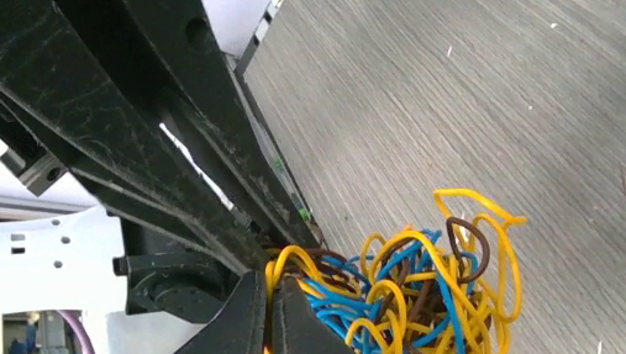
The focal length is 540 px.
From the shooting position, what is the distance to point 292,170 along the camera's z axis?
1.590 ft

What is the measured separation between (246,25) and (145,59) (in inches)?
20.41

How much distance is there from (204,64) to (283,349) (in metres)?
0.084

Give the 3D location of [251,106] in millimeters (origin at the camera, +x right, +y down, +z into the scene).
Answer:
(-68, -75, 582)

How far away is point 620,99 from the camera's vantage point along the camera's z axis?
27.1 cm

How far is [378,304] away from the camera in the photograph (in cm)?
15.8

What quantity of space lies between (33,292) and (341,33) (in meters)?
0.309

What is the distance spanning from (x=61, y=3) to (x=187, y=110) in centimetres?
4.0

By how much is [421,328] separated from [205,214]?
7.0cm

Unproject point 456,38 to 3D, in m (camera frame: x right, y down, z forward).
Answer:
(0.092, -0.089, 0.358)

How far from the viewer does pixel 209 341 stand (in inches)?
3.54

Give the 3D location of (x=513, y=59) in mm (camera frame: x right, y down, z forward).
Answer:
(115, -67, 322)

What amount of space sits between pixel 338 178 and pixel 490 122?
5.41 inches

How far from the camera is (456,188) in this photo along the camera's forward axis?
33.7 cm

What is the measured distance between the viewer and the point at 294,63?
1.662 feet

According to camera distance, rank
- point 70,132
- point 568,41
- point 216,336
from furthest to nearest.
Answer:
point 568,41, point 70,132, point 216,336

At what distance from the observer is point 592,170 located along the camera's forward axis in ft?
0.903

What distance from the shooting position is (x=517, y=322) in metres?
0.291

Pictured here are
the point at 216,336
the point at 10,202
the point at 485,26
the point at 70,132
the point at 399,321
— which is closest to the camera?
the point at 216,336

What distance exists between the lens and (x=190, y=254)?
0.369m

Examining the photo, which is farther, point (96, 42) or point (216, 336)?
point (96, 42)

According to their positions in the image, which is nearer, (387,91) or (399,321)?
(399,321)

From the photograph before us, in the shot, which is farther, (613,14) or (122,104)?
(613,14)
